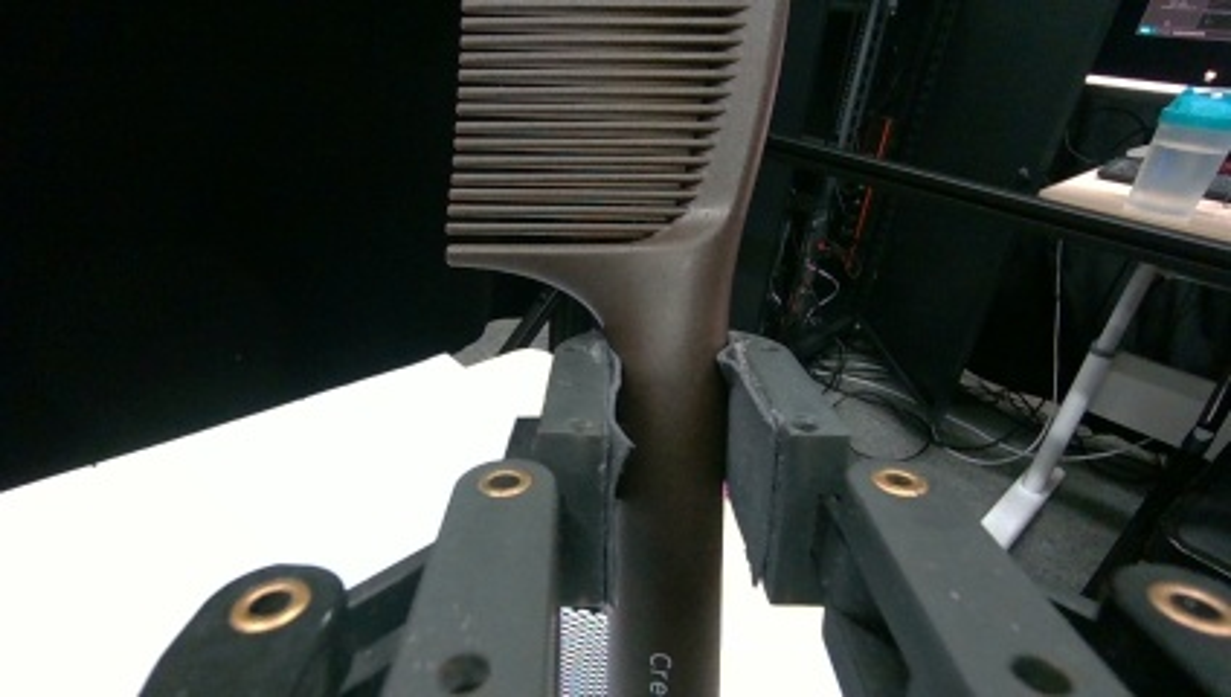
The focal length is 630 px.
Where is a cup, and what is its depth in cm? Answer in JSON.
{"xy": [1191, 143], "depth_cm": 80.0}
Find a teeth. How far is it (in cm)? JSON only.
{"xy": [590, 91], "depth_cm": 9.4}
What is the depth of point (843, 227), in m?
1.801
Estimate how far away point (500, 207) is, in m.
0.097
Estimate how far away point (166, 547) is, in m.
0.337
